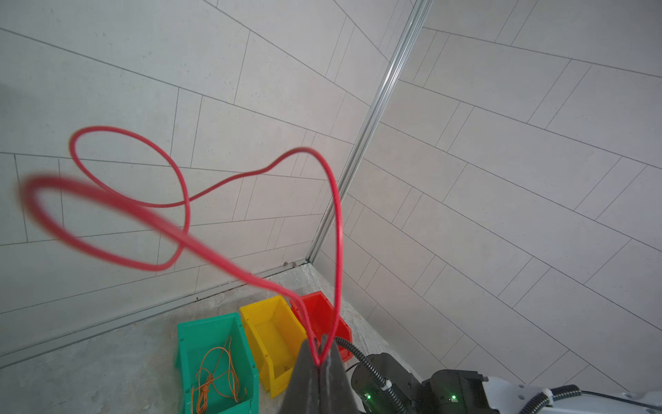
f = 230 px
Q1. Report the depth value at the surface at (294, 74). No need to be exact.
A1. The depth is 49 centimetres.

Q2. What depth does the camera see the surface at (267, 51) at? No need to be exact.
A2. Depth: 43 centimetres.

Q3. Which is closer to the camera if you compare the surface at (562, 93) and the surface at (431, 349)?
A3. The surface at (562, 93) sits closer.

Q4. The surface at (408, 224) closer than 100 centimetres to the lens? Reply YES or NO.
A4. YES

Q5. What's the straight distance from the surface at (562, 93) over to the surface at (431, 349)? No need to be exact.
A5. Approximately 68 centimetres.

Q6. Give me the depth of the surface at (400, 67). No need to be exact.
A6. Looks like 68 centimetres.

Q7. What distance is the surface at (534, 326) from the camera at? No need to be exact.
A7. Roughly 55 centimetres from the viewpoint.

